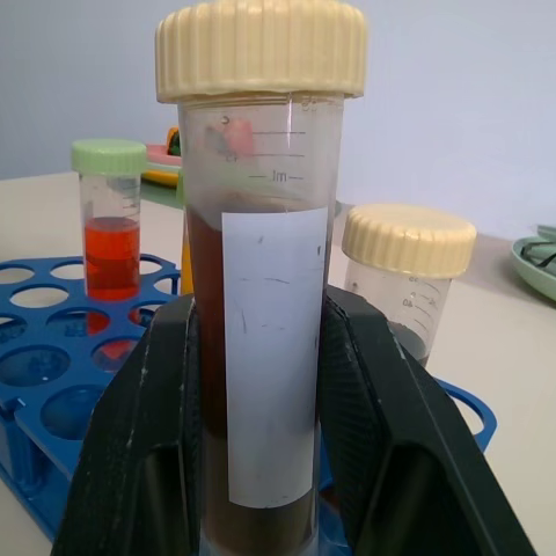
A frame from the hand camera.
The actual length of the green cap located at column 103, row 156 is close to three centimetres.
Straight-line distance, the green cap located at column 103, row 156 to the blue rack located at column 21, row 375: ten centimetres.
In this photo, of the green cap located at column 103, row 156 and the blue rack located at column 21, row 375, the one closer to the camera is the blue rack.
